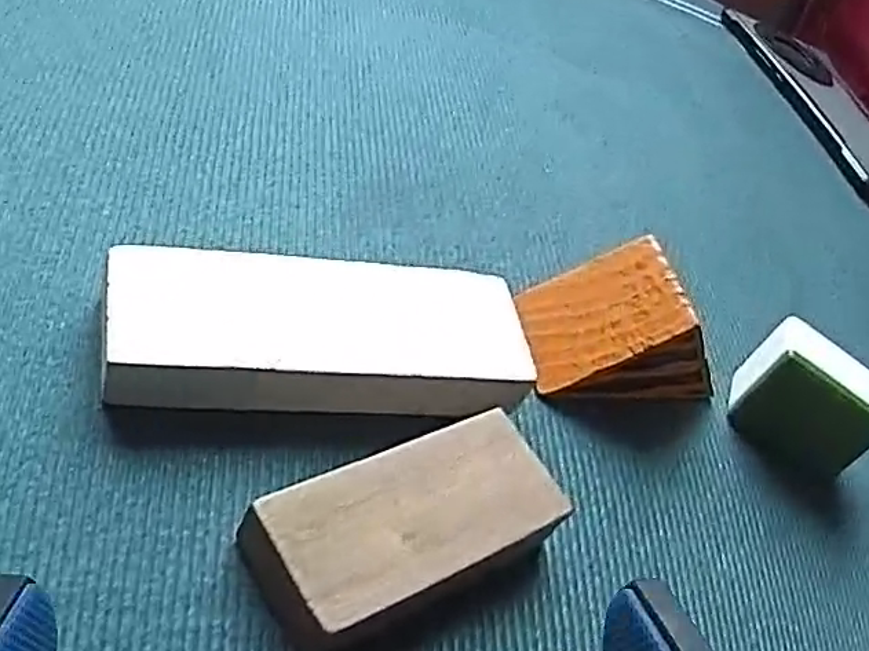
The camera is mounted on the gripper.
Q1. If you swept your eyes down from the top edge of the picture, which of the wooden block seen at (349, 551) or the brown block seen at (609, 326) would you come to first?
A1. The brown block.

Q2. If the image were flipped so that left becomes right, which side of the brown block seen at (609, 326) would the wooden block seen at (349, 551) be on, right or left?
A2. Right.

